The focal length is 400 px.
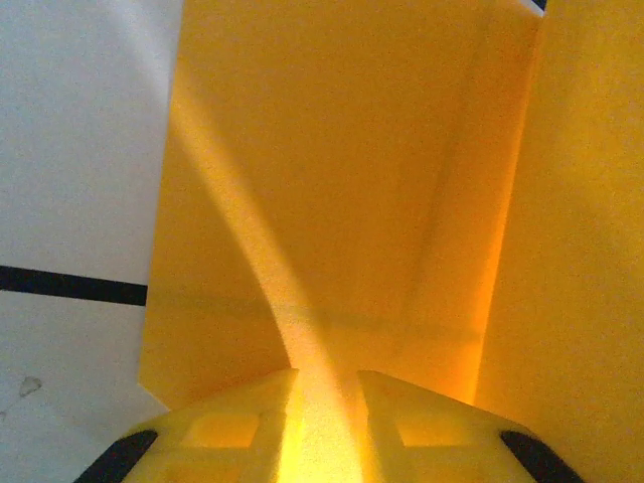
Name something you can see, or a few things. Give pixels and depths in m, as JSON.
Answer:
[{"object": "folded paper", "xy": [332, 201], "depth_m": 0.088}]

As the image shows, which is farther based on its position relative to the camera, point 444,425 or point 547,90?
point 547,90

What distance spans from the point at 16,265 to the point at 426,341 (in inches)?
3.66

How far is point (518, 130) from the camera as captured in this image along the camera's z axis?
0.11 meters

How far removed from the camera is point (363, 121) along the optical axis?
3.49 inches

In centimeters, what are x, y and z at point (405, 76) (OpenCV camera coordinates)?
(2.0, -3.9, 9.2)

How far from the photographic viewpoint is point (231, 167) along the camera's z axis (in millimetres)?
77

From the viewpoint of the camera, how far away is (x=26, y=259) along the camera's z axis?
6.4 centimetres

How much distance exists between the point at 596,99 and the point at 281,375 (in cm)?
8.6

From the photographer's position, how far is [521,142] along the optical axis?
0.11 meters

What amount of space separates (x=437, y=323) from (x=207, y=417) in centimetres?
6.6

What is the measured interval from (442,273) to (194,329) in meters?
0.07

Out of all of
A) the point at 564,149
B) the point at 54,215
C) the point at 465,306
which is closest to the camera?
the point at 54,215

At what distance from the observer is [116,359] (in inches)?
2.87

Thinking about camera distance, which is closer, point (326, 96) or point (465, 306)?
point (326, 96)

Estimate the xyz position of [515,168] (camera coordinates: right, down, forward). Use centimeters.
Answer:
(5.5, -2.1, 11.2)

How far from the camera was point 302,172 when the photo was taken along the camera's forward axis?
0.274ft

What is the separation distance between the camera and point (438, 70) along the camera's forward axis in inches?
3.77
